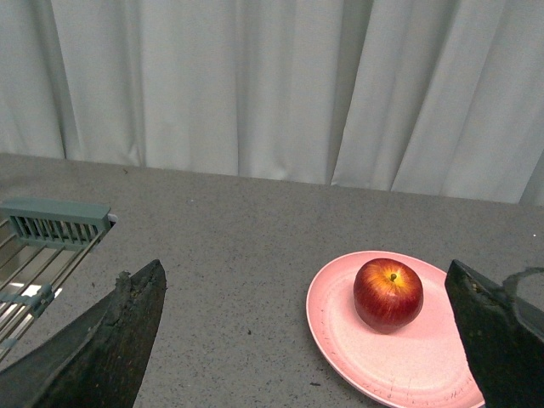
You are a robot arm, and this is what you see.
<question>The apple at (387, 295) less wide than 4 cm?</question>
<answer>no</answer>
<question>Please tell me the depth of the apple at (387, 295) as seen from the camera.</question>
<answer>That's 0.373 m.</answer>
